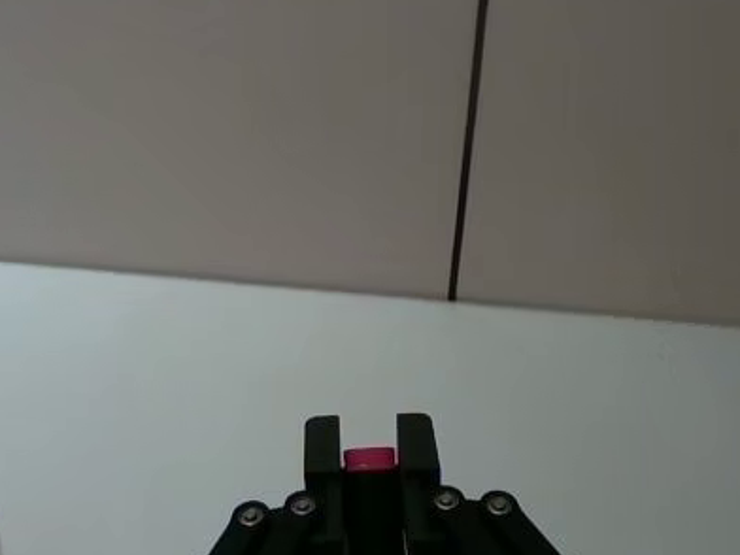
(1) From where this photo was taken, how far away is the surface at (659, 548) (cm)? Just the number.
Solution: 31.3
(2) Estimate the distance that separates the surface at (654, 535) and the surface at (174, 450). Use cm. Just the number.
Solution: 20.6
(3) Compute the norm of the vector from the surface at (499, 457) to the surface at (457, 455). Use cm. Just the number.
Solution: 1.8
